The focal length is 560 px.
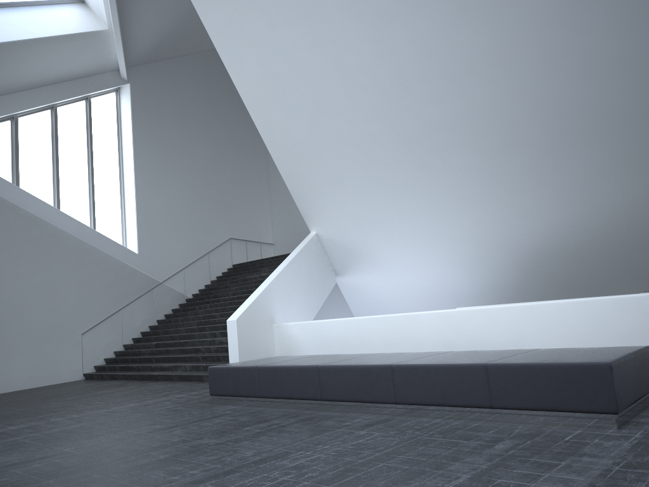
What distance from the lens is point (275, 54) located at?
38.6 ft

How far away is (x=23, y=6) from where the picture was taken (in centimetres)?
1416

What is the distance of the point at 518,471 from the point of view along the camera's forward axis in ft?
12.8

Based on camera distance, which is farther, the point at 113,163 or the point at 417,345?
the point at 113,163

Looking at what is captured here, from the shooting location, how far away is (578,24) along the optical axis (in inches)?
314

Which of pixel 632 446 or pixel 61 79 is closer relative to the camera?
pixel 632 446

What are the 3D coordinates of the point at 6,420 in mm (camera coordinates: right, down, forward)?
(-4974, 2766, 8777)

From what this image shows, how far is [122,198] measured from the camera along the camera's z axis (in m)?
18.8

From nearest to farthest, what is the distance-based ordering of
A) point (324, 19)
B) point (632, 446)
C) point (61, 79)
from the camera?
1. point (632, 446)
2. point (324, 19)
3. point (61, 79)

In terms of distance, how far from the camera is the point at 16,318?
14.3m

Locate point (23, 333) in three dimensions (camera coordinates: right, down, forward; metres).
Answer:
(-7.72, 2.30, 14.43)

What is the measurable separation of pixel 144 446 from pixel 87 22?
1357cm

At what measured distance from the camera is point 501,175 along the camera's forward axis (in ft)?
36.6

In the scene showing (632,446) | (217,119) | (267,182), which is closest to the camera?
(632,446)

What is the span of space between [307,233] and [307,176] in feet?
32.4

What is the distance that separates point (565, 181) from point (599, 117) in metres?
1.66

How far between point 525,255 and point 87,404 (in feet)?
31.3

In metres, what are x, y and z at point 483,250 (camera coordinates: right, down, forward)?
(3.80, 0.17, 13.44)

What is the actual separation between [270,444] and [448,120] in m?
7.40

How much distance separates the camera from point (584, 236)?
37.1 ft

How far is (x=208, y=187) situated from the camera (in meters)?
22.3

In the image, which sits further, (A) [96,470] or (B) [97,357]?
(B) [97,357]

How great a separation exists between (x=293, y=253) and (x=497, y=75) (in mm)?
7726
